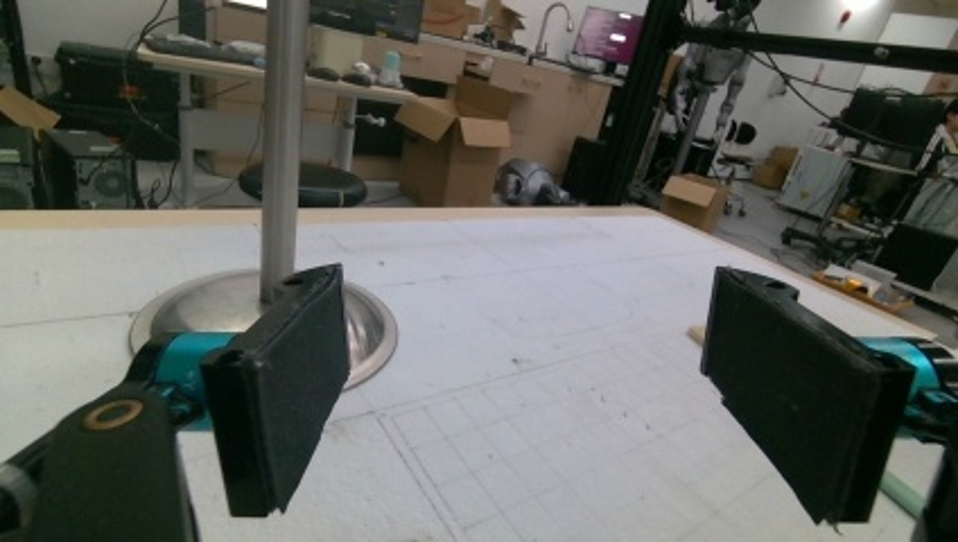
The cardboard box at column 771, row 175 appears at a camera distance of 4.70 meters.
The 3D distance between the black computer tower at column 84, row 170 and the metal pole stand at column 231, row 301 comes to 1.49 meters.
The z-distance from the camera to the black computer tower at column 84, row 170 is 1.38 meters.
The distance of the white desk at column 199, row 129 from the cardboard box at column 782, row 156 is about 4.82 meters.
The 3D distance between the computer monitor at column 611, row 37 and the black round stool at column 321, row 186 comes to 3.02 meters.
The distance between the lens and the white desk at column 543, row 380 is 0.31 meters.
